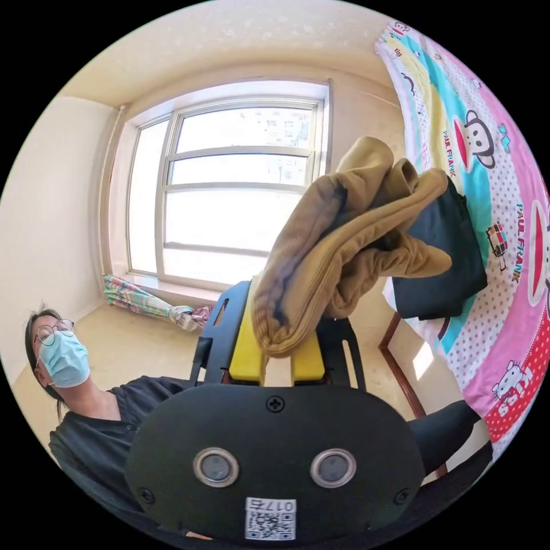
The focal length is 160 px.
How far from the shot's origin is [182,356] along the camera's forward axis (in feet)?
2.934

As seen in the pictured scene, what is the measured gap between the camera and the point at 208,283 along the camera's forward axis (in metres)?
1.189

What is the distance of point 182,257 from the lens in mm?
1170

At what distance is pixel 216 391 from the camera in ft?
0.153

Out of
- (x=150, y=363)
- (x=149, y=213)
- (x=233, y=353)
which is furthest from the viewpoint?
(x=149, y=213)

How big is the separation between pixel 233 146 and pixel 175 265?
1029 millimetres

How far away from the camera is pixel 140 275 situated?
4.115 ft

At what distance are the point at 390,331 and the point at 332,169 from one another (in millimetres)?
1207

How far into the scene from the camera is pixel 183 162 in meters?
0.921

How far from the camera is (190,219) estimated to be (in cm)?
106.3

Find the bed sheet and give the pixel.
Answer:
(504, 189)

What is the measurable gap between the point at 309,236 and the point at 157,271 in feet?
5.132

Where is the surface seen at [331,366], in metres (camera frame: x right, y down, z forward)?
(0.024, 0.037, 0.061)

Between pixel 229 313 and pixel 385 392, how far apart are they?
1182 millimetres

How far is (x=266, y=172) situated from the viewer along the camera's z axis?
0.917m

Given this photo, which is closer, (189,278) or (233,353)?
(233,353)

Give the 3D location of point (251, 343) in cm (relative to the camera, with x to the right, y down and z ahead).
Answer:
(-1.1, 2.9, 7.1)

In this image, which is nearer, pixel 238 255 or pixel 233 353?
pixel 233 353
